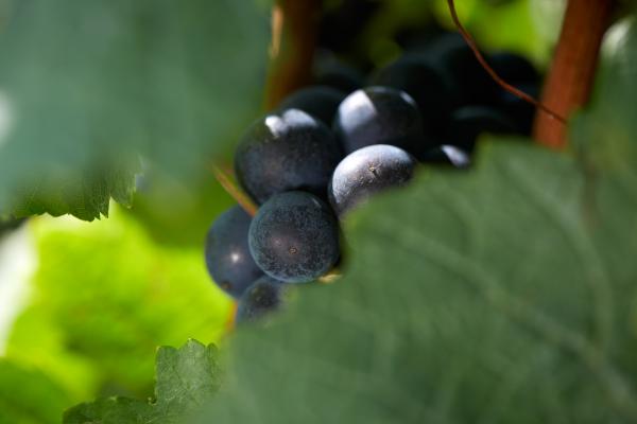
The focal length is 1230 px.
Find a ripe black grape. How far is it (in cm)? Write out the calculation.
Pixel: (286, 155)
Opposite edges: (235, 169), (338, 142)
Size in the image = √((338 - 235)² + (169 - 142)²) = 106 px
Real size ≈ 1.4 cm
Depth = focal length · real size / size in the image = 1230 · 1.4 / 106 = 16.2 cm
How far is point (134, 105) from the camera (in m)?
0.116
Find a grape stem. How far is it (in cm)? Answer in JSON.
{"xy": [234, 190], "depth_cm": 17.2}
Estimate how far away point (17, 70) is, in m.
0.117
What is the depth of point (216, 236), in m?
0.178
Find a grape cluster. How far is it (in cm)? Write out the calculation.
Pixel: (351, 159)
Opposite edges: (208, 267), (514, 54)
Size in the image = √((514 - 208)² + (267 - 54)²) = 373 px
Real size ≈ 5.1 cm
Depth = focal length · real size / size in the image = 1230 · 5.1 / 373 = 16.8 cm
